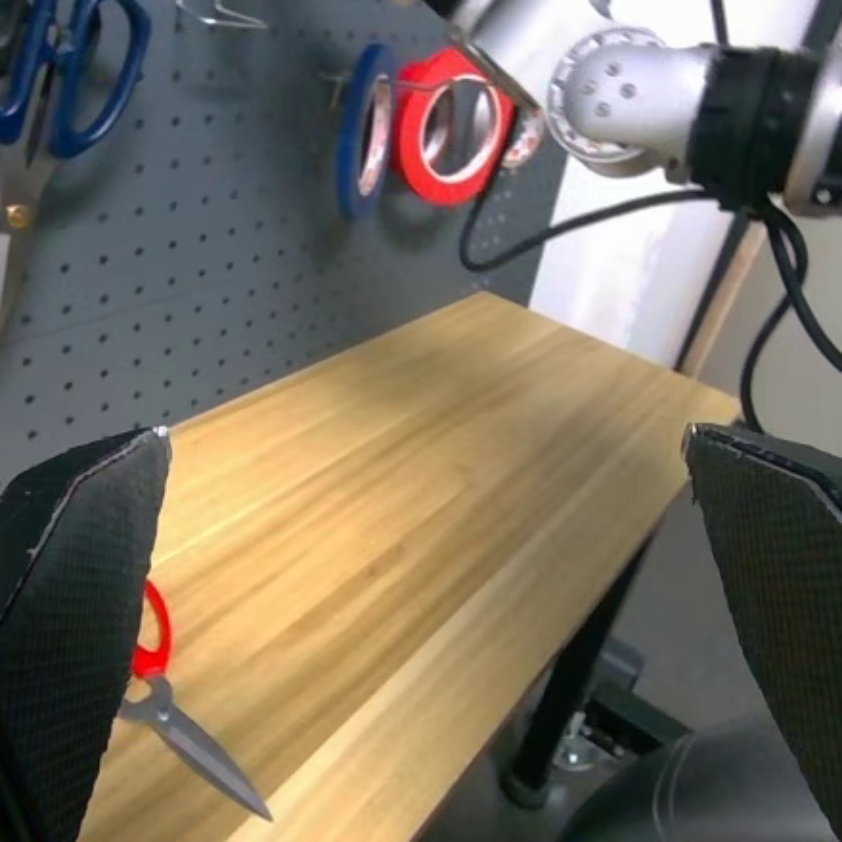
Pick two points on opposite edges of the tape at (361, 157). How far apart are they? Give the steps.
Actual size ≈ 11.1 cm
Opposite edges: (353, 220), (378, 45)
Size in the image = sqrt((378 - 353)^2 + (220 - 45)^2) = 177 px
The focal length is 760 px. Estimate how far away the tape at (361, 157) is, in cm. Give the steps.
Depth = focal length * actual size / size in the image = 760 * 11.1 / 177 = 47.7 cm
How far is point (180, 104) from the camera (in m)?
0.404
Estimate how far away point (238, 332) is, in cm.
53.4
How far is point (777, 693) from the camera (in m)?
0.082
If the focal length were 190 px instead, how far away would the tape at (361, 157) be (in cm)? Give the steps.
Depth = focal length * actual size / size in the image = 190 * 11.1 / 177 = 11.9 cm
